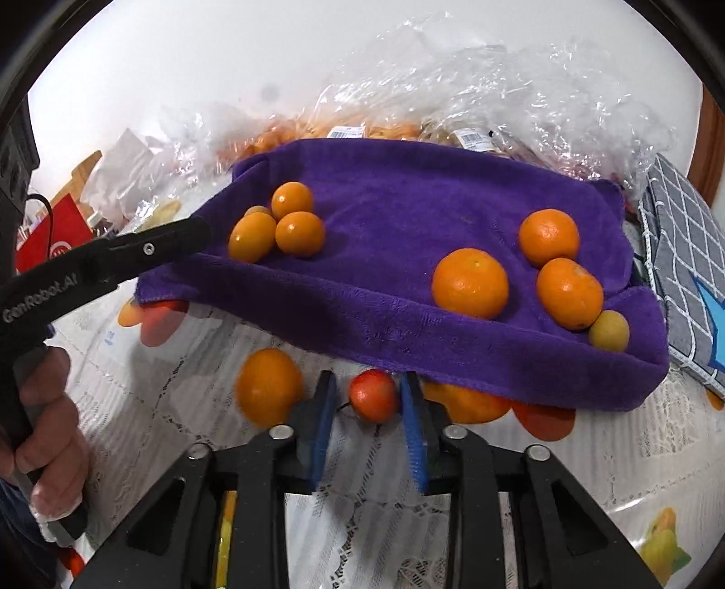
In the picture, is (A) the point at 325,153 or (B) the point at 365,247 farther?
(A) the point at 325,153

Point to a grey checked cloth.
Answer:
[679, 272]

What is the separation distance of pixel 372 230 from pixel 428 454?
16.5cm

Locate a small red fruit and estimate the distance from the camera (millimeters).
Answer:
(373, 395), 107 millimeters

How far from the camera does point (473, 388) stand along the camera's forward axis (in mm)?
120

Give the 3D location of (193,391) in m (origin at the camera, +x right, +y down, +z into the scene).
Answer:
(-0.098, 0.048, 0.130)

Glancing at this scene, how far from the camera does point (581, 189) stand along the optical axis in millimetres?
189

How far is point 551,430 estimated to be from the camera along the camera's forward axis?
104mm

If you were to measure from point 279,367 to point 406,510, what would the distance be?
0.083 meters

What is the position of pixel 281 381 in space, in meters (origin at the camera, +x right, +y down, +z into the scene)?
(-0.037, 0.032, 0.113)

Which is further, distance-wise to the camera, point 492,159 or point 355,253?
point 492,159

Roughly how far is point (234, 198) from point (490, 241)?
214 millimetres

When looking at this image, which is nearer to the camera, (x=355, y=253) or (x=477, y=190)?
(x=355, y=253)

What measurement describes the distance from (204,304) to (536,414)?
213mm

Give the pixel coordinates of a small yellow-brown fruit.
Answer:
(608, 330)

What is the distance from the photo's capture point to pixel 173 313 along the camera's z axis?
0.553 feet

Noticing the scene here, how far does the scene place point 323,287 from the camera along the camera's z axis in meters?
0.121

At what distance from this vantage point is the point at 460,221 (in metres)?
0.201

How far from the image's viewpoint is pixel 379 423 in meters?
0.112

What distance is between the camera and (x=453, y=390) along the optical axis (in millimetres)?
124

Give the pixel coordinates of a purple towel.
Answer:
[407,217]
